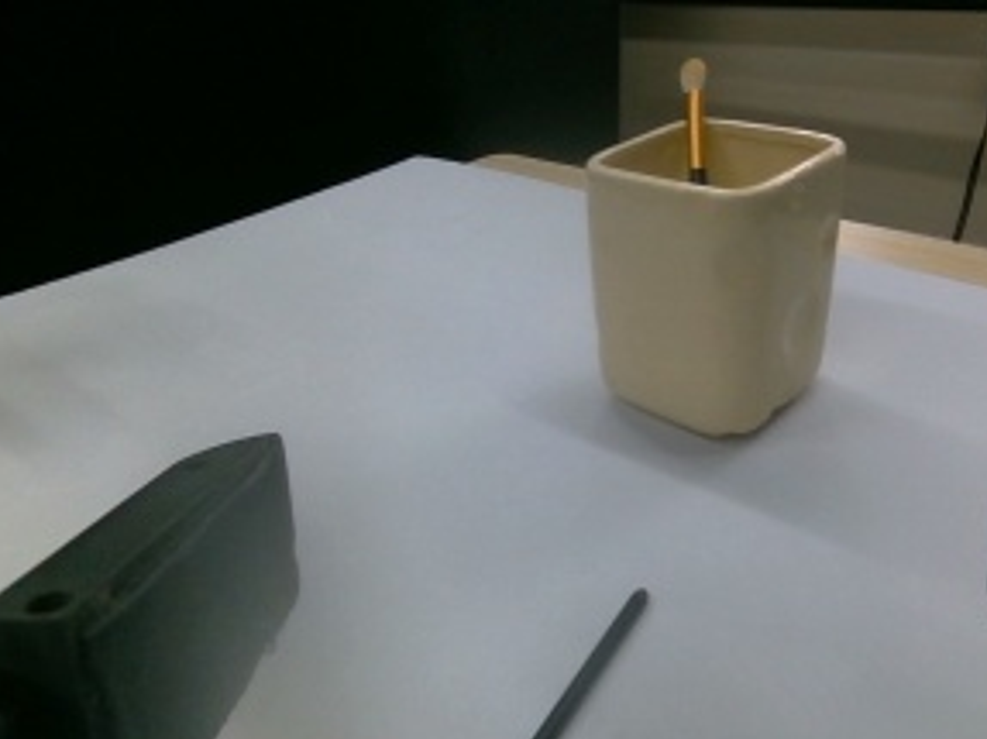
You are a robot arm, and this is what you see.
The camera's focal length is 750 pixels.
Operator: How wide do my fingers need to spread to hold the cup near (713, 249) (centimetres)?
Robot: The width across the cup near (713, 249) works out to 9.6 centimetres.
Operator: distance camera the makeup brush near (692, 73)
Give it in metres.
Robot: From where the picture was taken, the makeup brush near (692, 73) is about 0.326 metres away.
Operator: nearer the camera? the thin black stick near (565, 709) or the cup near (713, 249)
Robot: Between the thin black stick near (565, 709) and the cup near (713, 249), the lens is nearest to the thin black stick.
